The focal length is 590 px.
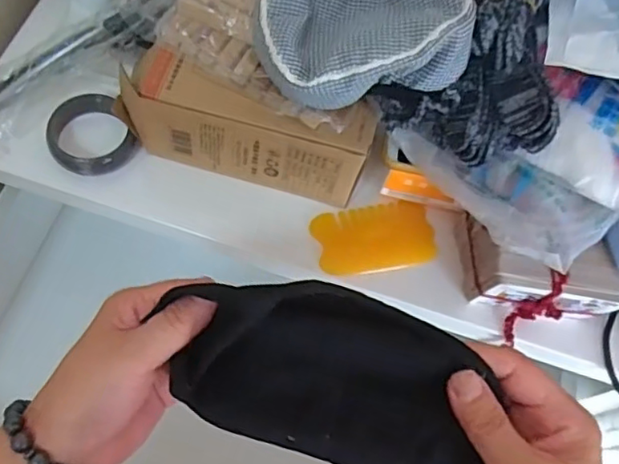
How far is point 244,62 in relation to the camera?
1.293ft

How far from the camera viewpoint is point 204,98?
0.403 m

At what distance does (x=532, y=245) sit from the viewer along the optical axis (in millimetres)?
392

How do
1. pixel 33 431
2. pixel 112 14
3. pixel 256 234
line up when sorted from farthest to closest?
pixel 256 234, pixel 112 14, pixel 33 431

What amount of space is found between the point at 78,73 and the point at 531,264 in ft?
1.179

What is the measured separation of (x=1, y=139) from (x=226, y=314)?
269 millimetres

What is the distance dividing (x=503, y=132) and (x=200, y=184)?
278 millimetres

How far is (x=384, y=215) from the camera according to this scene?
477mm

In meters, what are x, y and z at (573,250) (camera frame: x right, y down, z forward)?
(0.162, 0.011, 0.391)

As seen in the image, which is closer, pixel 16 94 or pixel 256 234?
pixel 16 94

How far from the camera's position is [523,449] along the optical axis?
0.945 ft

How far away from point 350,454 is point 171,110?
0.833 feet

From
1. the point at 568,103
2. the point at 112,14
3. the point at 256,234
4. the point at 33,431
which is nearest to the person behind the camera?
the point at 33,431

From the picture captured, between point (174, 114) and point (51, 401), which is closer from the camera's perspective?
point (51, 401)

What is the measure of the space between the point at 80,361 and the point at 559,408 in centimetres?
23.8

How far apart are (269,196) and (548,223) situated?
0.256 meters

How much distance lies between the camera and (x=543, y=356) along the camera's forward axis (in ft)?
1.492

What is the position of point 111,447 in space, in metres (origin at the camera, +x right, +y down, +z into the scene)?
(-0.104, 0.113, 0.301)

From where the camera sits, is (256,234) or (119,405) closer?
(119,405)

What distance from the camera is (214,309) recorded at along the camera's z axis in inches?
11.88

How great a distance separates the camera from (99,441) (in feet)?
0.952

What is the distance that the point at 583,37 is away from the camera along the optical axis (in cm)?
37.4

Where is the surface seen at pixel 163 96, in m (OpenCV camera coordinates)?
(-0.102, -0.094, 0.400)
